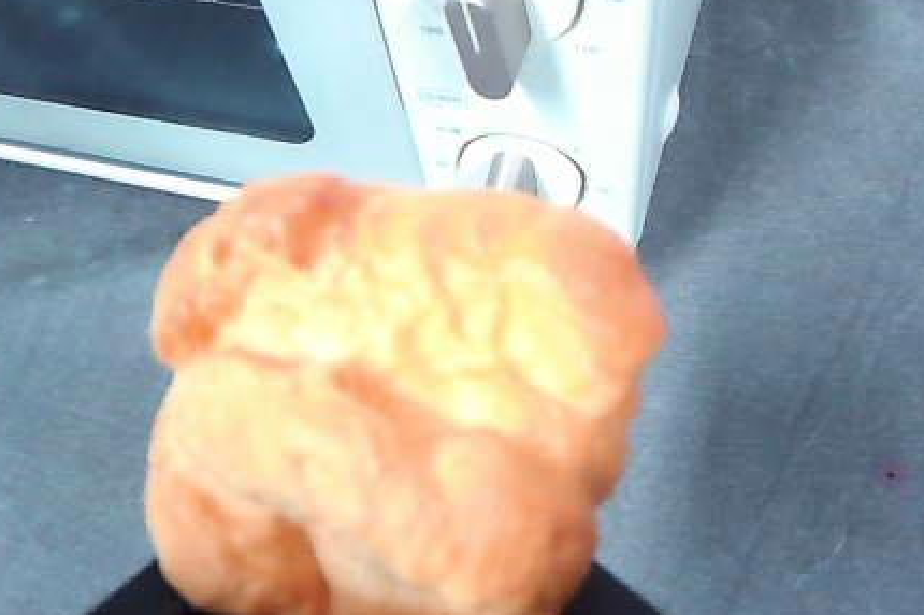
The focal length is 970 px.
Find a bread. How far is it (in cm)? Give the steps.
Pixel: (390, 439)
Endpoints: (147, 486), (593, 524)
Size in the image = sqrt((593 - 147)**2 + (524 - 486)**2) = 448 px
Physical size ~ 4.1 cm
Distance from the camera = focal length * physical size / size in the image = 970 * 4.1 / 448 = 8.9 cm
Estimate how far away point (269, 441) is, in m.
0.083
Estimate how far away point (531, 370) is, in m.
0.087
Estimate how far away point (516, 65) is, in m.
0.216
